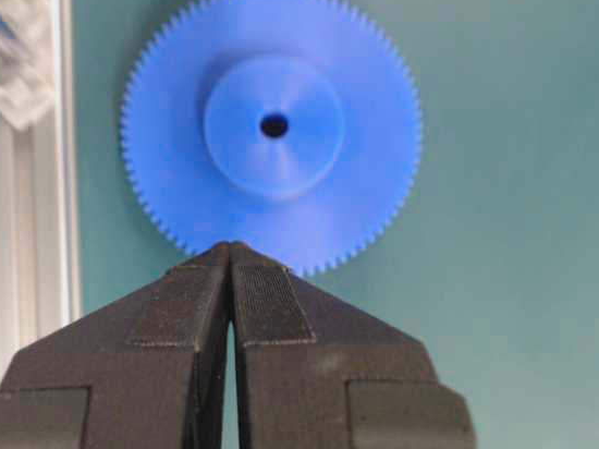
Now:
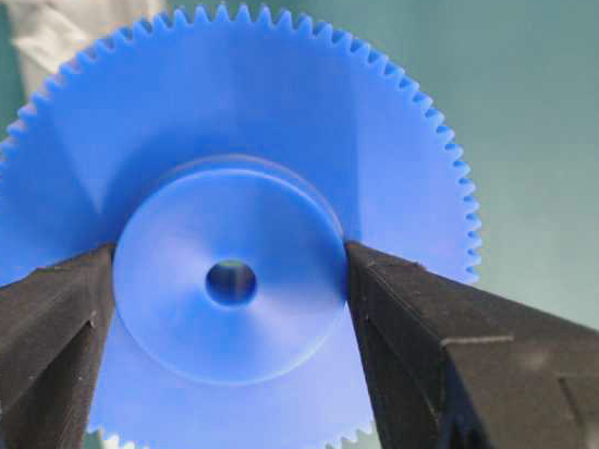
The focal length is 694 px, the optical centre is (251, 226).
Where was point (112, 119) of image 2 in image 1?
out of view
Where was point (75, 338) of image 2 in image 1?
on the gripper
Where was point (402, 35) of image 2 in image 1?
out of view
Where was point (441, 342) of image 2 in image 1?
on the gripper
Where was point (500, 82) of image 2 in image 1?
out of view
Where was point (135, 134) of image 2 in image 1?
out of view
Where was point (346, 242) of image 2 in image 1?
moved
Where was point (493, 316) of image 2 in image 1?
on the gripper
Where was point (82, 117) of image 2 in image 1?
out of view
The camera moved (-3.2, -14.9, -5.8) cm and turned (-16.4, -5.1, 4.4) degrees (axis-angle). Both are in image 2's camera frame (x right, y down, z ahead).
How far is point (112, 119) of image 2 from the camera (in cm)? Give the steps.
Match in image 1: out of view, so can't triangulate
Depth ≈ 16.7 cm
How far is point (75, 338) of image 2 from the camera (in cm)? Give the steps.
Match in image 1: it moves with the camera, so can't triangulate
Depth ≈ 14.4 cm
